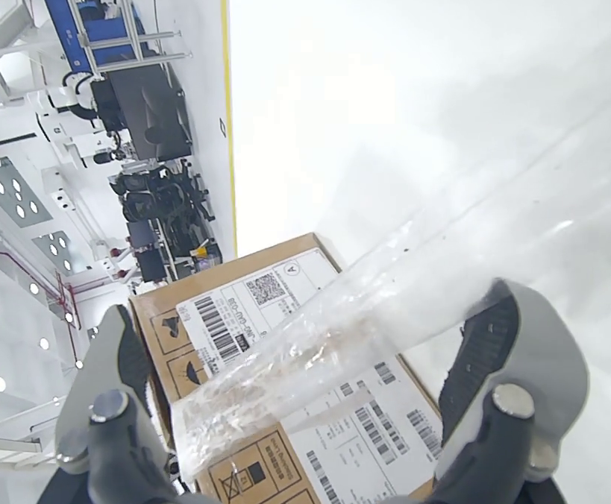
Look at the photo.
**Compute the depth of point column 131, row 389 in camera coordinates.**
8.6 cm

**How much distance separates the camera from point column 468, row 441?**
6.8 cm

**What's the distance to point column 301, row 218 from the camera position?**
33.9 cm

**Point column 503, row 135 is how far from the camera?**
13.6 cm

